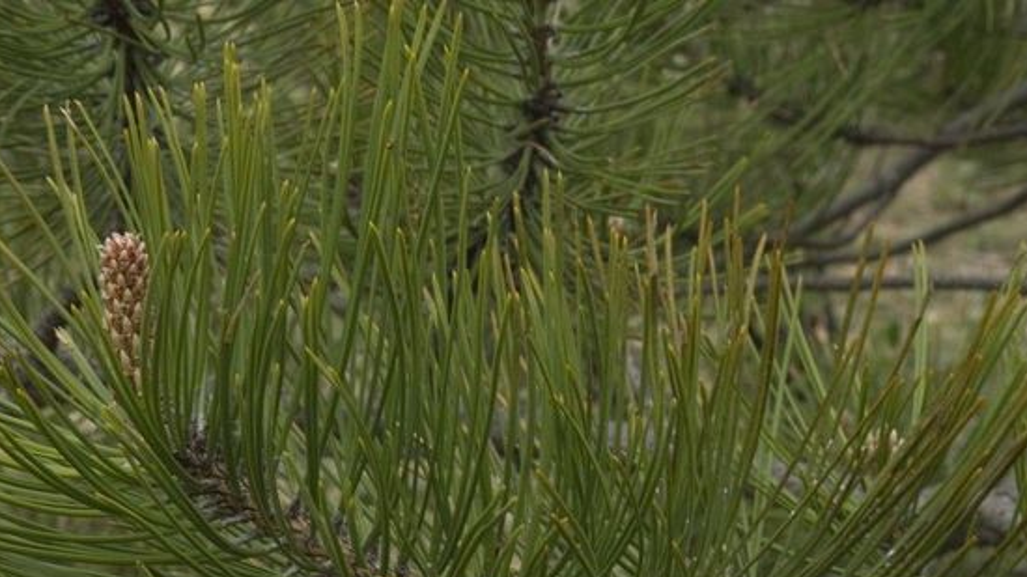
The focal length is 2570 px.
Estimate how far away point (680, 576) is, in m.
0.539
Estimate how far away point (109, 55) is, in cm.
67.1
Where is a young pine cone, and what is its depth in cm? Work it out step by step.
Pixel: (124, 297)
Edges: (120, 234), (135, 385)
Apparent span = √((135 − 120)² + (385 − 234)²) = 152 px
Real span ≈ 3.1 cm
Distance = focal length × real span ÷ apparent span = 2570 × 3.1 ÷ 152 = 52.4 cm
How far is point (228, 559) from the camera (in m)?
0.547
